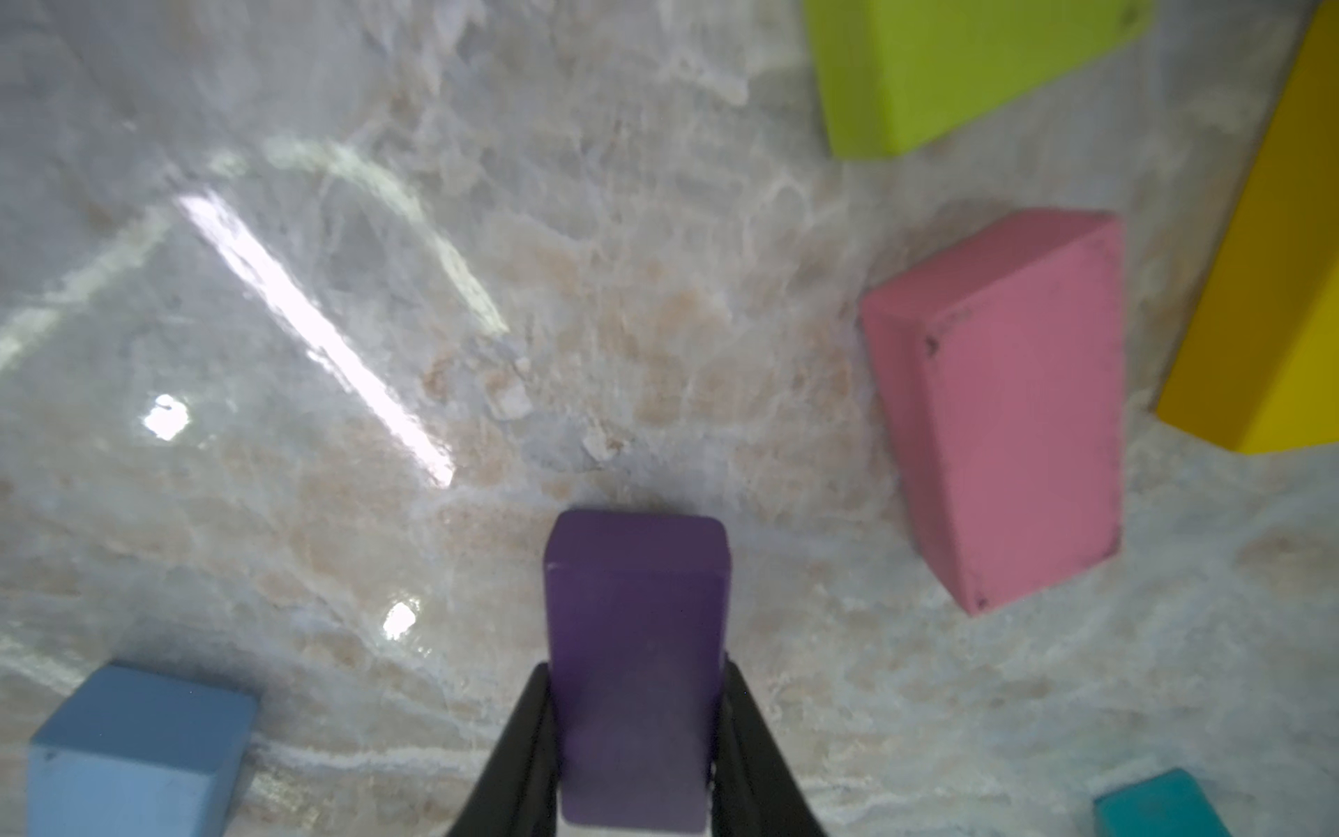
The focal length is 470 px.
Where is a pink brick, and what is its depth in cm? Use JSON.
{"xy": [992, 329], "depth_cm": 6.5}
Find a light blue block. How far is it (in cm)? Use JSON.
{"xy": [137, 751], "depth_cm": 8.3}
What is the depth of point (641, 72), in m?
0.060
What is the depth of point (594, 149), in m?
0.064
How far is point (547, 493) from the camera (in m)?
0.086
